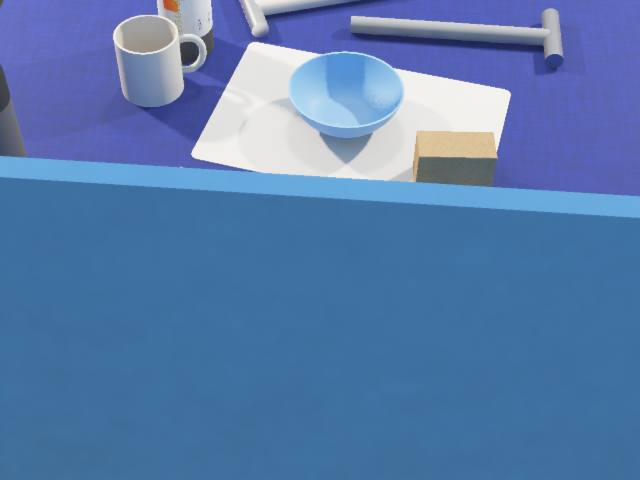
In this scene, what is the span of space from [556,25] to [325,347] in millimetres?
890

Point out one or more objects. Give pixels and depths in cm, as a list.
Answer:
- bowl (346,93): 143.8 cm
- box (455,158): 127.3 cm

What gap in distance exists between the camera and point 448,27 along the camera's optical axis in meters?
1.517

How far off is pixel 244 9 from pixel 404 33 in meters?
0.246

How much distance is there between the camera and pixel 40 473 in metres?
1.007

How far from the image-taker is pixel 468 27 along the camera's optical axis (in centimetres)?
151.6

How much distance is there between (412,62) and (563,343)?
793mm

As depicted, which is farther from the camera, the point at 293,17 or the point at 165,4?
the point at 293,17

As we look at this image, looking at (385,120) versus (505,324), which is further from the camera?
(385,120)

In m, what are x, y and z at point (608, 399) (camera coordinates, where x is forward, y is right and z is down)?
(0.837, 0.237, 0.131)

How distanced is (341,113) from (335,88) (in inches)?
1.79

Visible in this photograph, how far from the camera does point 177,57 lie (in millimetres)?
1397

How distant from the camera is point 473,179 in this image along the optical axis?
4.267 feet

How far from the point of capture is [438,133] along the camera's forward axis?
1300 mm

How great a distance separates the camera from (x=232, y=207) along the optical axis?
27.44 inches

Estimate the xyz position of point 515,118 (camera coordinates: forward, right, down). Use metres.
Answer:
(1.421, 0.273, -0.170)

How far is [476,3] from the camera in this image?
5.244 feet

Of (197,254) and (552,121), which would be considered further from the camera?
(552,121)
